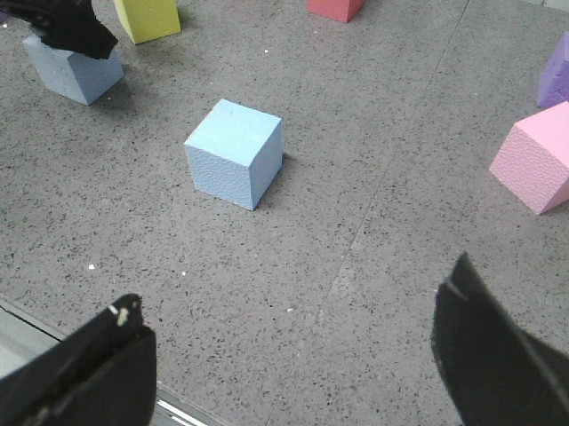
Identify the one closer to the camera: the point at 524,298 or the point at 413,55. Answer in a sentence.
Depth-wise, of the point at 524,298 and the point at 413,55, the nearer is the point at 524,298.
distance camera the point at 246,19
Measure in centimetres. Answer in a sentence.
The estimated depth of the point at 246,19 from the camera is 56.8 centimeters.
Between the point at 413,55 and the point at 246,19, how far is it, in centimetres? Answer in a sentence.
The distance from the point at 246,19 to the point at 413,55 is 21.6 centimeters.
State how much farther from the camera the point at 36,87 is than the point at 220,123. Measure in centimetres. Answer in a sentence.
From the camera, the point at 36,87 is more distant than the point at 220,123 by 12.1 centimeters.
